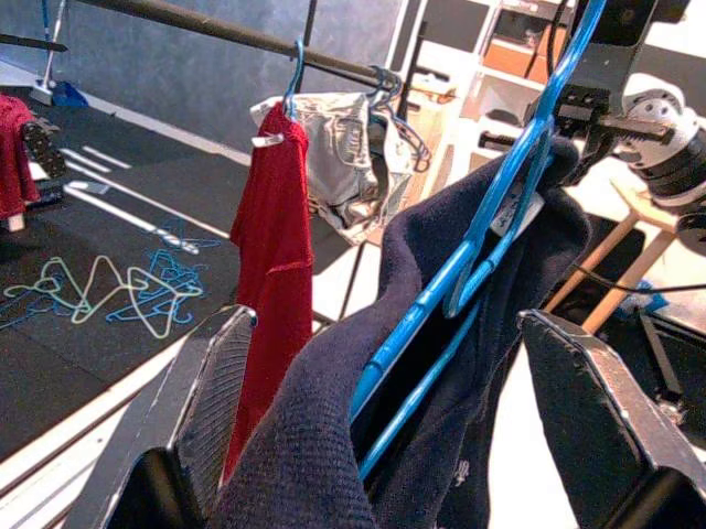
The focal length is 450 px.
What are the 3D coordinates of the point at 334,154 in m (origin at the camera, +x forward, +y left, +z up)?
(0.907, 0.040, 0.220)

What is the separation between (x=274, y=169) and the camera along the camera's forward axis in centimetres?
69.8

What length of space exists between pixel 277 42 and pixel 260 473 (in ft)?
2.080

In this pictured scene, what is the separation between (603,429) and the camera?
74mm

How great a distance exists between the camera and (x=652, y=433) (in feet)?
0.222

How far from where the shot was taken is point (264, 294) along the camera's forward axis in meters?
0.641

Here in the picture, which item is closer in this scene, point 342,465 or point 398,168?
point 342,465

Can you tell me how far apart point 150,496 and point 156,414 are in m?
0.012

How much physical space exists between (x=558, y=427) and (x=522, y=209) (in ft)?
0.411

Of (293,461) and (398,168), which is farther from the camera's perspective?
(398,168)

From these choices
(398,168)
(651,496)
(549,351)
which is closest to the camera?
(651,496)

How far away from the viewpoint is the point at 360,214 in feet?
3.132

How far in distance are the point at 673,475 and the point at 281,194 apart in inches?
24.71

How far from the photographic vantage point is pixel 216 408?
8.2cm

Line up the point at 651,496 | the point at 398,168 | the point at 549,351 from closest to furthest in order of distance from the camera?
the point at 651,496, the point at 549,351, the point at 398,168

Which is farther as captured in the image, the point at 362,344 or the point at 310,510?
the point at 362,344

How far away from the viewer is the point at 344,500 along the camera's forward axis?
0.266ft

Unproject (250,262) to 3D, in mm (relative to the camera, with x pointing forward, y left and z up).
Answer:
(733, 170, 1)

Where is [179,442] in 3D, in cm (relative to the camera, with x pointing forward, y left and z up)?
(6.7, 2.6, -2.7)

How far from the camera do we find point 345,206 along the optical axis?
959 mm

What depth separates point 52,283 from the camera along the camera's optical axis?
1218 millimetres

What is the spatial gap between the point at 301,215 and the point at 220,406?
0.544m

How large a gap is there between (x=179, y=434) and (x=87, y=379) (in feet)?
3.732
